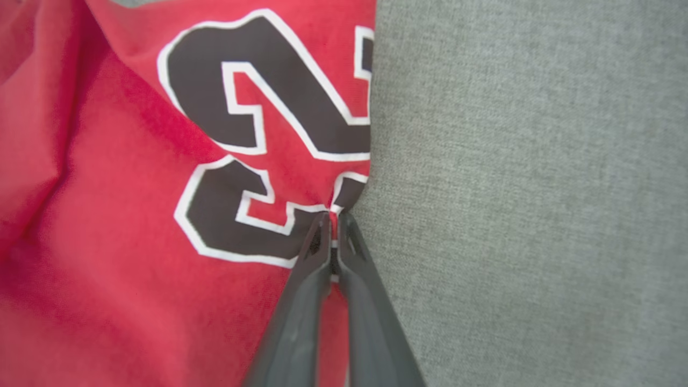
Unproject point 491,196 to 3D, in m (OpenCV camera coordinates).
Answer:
(0.051, 0.001, 0.091)

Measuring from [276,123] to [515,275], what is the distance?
9.4 cm

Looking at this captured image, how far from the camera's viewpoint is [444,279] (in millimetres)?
94

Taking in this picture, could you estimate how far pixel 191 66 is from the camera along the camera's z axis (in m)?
0.073

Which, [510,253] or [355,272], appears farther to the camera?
[510,253]

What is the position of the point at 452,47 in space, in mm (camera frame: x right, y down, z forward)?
(39, -51, 93)

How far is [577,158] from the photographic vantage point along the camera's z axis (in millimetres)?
86

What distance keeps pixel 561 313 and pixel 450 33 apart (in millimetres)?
105

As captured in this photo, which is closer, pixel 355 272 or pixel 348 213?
pixel 355 272

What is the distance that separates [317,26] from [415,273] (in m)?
0.086

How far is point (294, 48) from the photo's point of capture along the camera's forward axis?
0.074 m

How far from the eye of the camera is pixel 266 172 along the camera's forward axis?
0.087 m

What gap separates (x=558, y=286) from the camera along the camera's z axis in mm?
88

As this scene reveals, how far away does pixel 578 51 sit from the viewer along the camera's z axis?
0.087 metres

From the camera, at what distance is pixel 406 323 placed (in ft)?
0.318

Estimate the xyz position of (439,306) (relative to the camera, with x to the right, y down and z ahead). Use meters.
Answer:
(0.035, 0.041, 0.095)

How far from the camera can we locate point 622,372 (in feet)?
0.280

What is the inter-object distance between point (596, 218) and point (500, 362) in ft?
0.196

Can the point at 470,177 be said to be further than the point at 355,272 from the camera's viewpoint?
Yes

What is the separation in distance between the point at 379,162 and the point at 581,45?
0.080m

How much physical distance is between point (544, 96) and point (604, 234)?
0.166 feet
